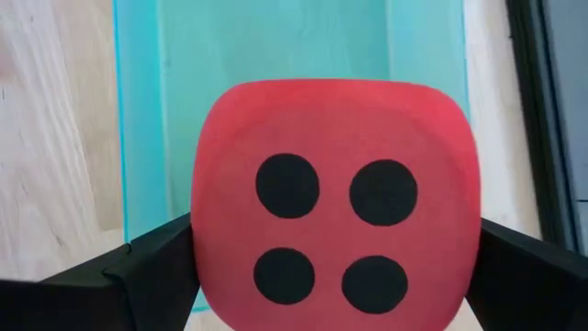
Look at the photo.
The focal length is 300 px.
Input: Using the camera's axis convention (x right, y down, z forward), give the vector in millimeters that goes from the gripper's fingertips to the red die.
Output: (-1, -14, -38)
